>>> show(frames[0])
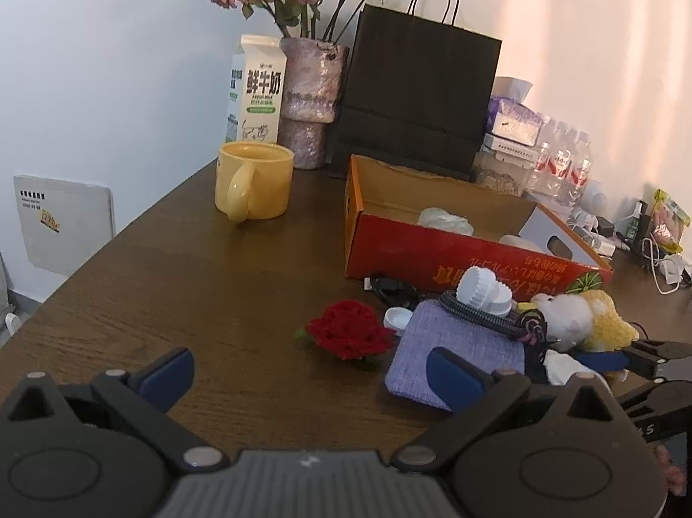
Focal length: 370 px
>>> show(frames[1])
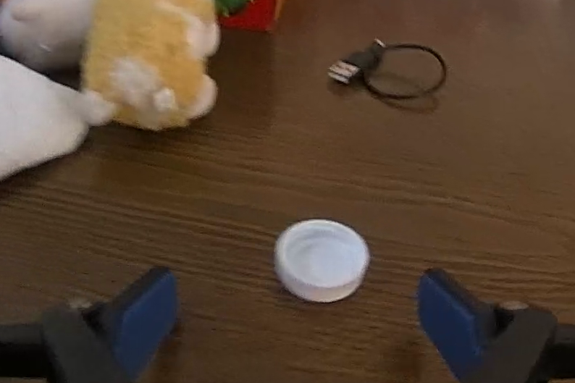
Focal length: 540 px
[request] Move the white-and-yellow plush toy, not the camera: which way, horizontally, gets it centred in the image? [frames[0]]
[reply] left
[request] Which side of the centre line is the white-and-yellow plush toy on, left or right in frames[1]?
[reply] left
